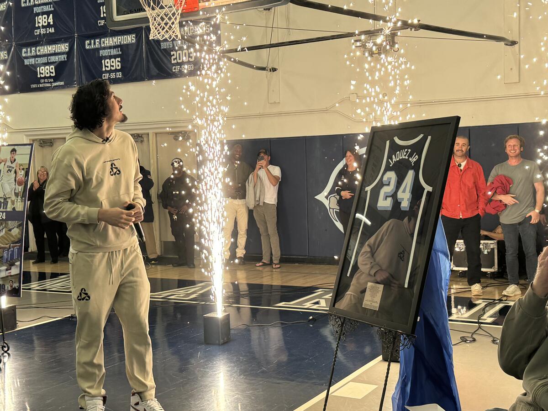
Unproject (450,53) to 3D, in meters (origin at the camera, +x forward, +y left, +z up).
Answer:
(9.30, -2.75, 2.37)

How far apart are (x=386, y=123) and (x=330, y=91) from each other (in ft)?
3.87

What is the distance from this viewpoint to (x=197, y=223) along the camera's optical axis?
10.8 metres

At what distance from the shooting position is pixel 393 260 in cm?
278

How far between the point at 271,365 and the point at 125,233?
1.83 metres

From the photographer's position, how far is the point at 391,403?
3.95 m

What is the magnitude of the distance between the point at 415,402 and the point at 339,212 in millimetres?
7060

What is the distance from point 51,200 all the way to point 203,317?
124 inches

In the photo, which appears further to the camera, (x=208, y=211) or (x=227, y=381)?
(x=208, y=211)

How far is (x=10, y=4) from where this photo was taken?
42.0ft

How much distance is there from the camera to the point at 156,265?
36.4 ft

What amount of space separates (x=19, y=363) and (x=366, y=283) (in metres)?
3.47

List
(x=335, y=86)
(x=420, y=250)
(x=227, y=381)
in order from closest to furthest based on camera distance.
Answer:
(x=420, y=250)
(x=227, y=381)
(x=335, y=86)

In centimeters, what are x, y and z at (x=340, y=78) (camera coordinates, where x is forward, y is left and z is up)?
(1018, -113, 217)

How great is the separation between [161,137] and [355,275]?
9.55m

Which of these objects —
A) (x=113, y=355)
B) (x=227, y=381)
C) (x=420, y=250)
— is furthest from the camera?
(x=113, y=355)

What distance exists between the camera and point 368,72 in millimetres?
9867

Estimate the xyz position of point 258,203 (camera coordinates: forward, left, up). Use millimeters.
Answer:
(10539, 278, 28)

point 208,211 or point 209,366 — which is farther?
point 208,211

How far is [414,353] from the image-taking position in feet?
10.3

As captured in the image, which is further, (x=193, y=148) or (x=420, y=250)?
(x=193, y=148)

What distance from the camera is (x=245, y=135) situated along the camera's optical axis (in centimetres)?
1107

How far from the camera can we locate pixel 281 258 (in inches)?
424
